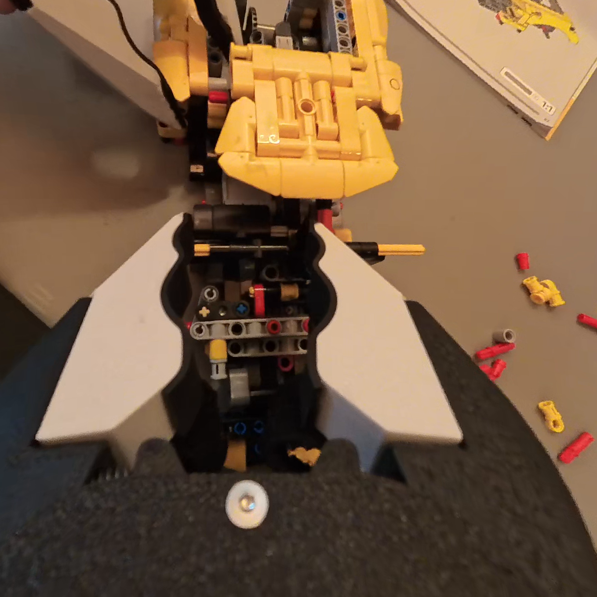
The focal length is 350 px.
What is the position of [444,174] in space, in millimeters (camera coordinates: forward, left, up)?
(228, -90, 79)

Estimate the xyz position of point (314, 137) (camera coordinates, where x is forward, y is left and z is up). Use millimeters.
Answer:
(130, -6, 61)

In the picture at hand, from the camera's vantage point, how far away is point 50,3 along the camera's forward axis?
3.72 inches

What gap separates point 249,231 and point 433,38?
21.2 centimetres

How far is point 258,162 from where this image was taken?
120mm

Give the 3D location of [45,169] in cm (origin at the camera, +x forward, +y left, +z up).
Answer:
(15.7, 12.7, 6.5)

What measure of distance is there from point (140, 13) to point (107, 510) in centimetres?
24.5

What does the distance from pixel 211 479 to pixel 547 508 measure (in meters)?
0.050

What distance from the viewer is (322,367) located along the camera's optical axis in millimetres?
78

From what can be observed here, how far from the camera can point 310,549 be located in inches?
1.96

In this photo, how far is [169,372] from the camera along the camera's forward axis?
7.2 cm

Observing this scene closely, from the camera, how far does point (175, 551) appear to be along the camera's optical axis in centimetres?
4.7

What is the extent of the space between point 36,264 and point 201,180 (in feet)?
0.292

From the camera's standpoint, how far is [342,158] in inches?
5.27

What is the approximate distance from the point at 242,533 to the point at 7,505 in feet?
0.118

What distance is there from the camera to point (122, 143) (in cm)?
17.0

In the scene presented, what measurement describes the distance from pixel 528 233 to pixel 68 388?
263 mm

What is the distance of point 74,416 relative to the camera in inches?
2.48
